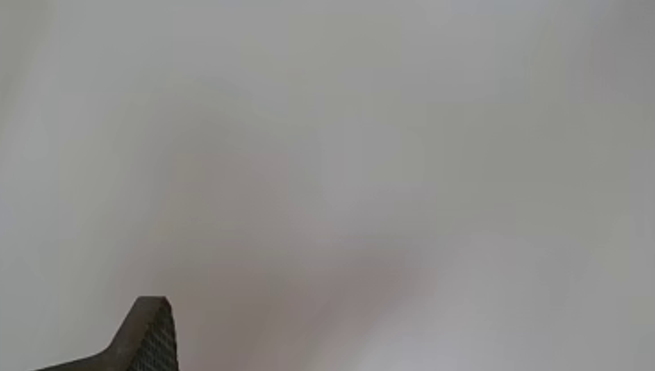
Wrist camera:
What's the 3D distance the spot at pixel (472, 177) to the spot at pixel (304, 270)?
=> approximately 11.7 centimetres
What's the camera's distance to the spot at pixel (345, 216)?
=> approximately 47.6 centimetres
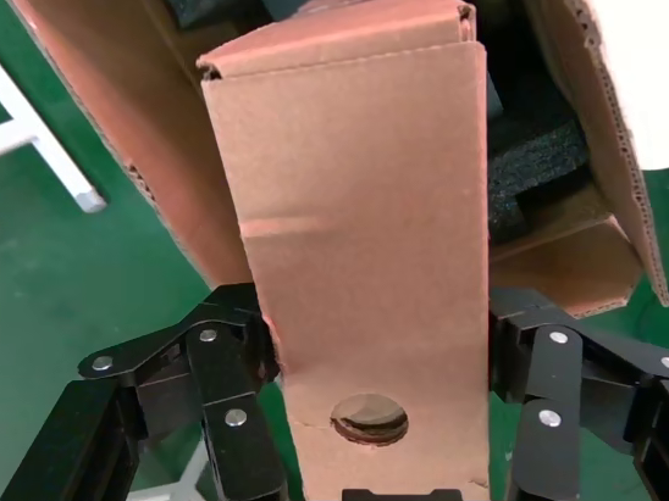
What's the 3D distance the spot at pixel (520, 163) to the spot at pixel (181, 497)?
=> approximately 116.9 centimetres
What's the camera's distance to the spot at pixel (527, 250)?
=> approximately 46.9 centimetres
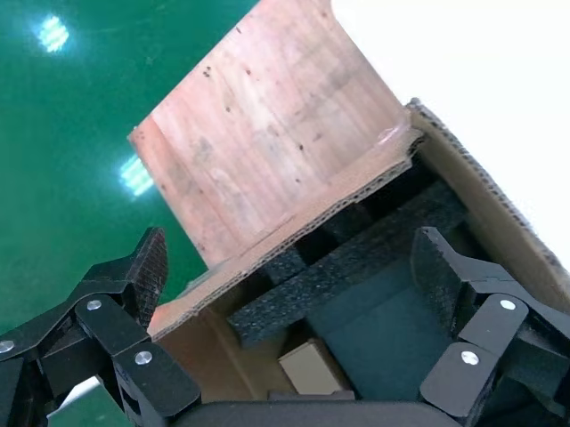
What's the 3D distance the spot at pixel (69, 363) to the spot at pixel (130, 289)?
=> approximately 2.8 centimetres
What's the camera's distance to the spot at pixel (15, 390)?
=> approximately 7.6 centimetres
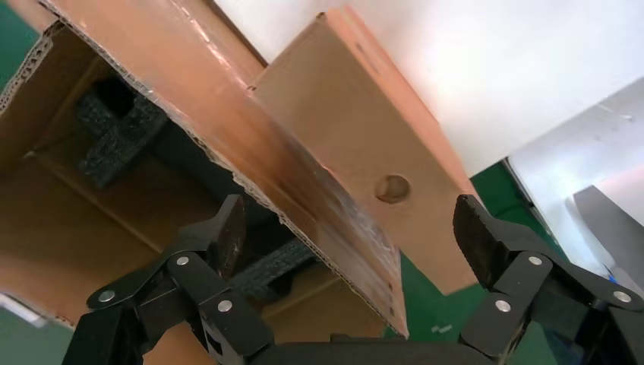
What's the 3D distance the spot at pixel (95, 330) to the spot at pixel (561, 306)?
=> approximately 12.9 centimetres
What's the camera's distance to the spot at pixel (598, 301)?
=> approximately 9.1 centimetres
